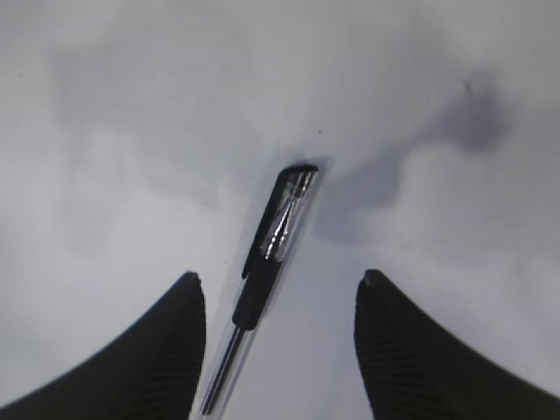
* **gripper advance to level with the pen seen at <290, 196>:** 4 cm.
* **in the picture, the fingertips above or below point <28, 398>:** Above.
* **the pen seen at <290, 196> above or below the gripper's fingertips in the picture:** Above.
